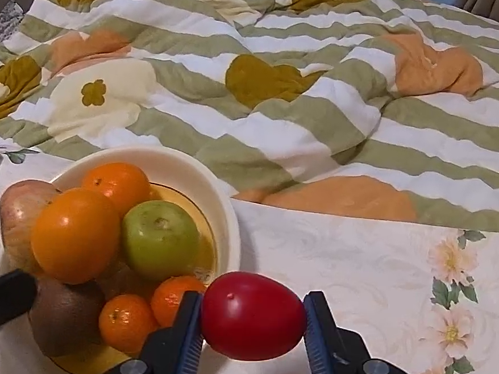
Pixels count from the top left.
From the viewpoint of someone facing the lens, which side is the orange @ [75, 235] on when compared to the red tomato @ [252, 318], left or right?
right
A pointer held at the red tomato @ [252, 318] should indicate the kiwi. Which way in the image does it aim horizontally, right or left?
left
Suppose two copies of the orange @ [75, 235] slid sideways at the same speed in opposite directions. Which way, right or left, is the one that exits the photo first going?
left
